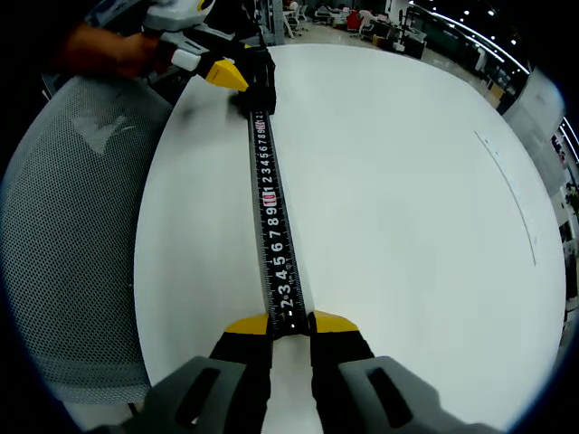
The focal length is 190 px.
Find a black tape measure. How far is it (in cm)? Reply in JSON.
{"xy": [280, 276], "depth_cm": 12.2}
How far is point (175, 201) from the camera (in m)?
0.168
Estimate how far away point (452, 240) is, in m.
0.142
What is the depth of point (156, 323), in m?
0.121
